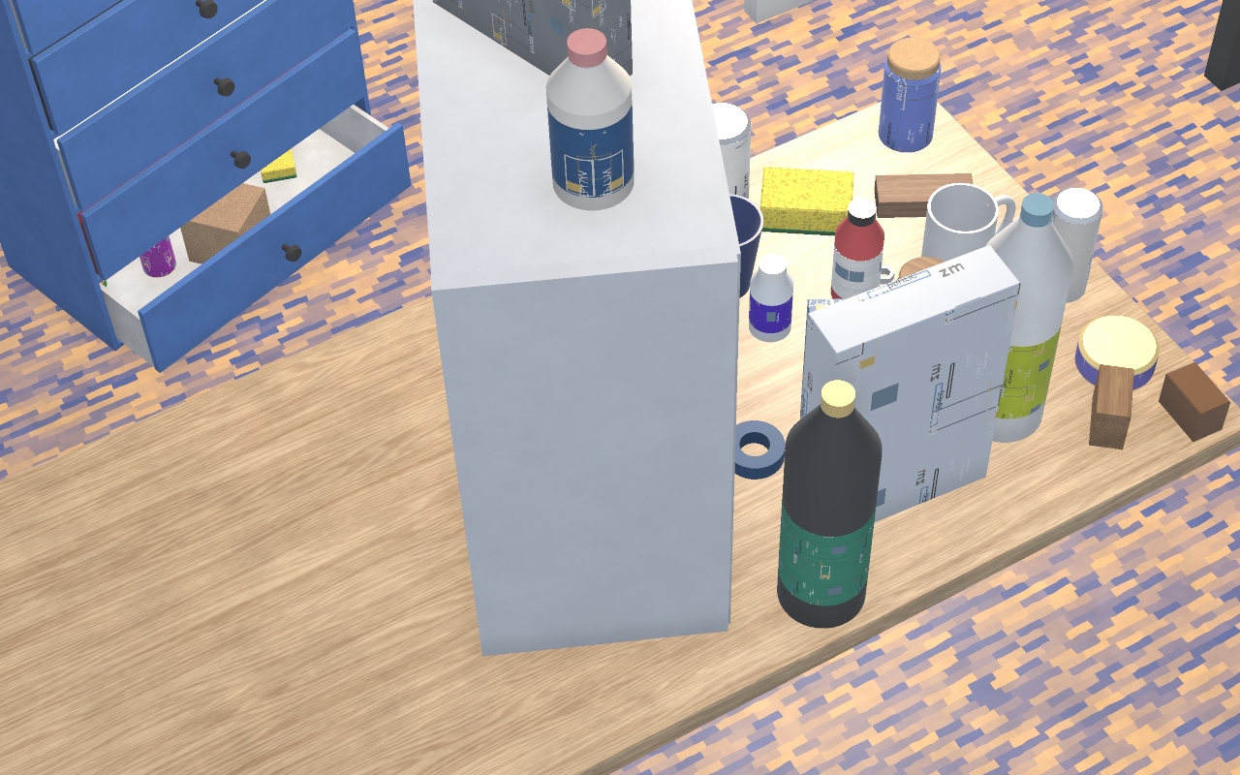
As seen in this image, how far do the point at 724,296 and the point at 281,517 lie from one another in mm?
679

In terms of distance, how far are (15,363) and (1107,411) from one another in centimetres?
181.0

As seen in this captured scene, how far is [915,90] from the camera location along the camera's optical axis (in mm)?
2415

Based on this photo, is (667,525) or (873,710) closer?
(667,525)

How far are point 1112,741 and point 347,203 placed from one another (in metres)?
1.44

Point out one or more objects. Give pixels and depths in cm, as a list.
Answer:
- block (1193, 401): 219.2 cm
- bottle (590, 125): 164.0 cm

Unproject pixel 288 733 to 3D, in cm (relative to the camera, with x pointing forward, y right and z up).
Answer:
(202.4, -31.6, -33.0)

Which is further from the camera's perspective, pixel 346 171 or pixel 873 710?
pixel 346 171

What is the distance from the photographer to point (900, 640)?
292.5cm

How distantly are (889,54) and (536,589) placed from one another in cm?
80.5

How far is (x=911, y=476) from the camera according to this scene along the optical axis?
2128 millimetres

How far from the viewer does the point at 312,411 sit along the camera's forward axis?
2274 mm

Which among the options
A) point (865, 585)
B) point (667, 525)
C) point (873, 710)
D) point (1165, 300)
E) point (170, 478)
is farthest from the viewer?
point (1165, 300)

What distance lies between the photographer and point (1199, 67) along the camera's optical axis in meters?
3.64

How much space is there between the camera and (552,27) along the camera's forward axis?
176.6cm

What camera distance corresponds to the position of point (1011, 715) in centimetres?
284.6

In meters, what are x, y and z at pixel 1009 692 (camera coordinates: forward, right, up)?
(2.869, 0.526, -0.411)

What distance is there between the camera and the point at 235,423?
2265 millimetres
